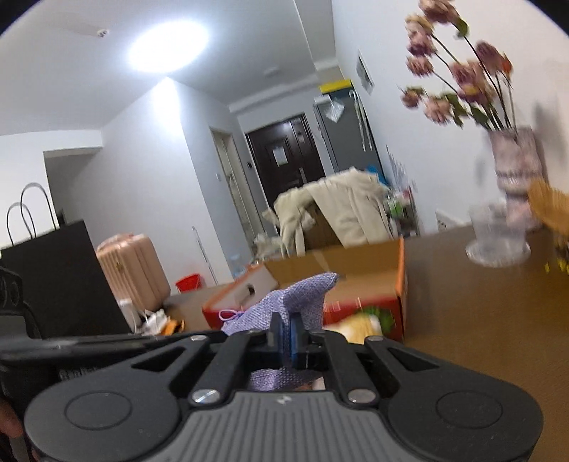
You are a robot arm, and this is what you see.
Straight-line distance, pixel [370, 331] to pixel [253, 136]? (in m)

About 4.940 m, straight-line.

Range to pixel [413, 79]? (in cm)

Around 97.4 cm.

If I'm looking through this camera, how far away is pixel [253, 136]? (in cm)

457.3 cm, roughly.

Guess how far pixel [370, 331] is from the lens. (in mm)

About 271 mm.

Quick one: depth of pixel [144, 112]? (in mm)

Around 2579 mm.

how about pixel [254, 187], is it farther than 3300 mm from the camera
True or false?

true

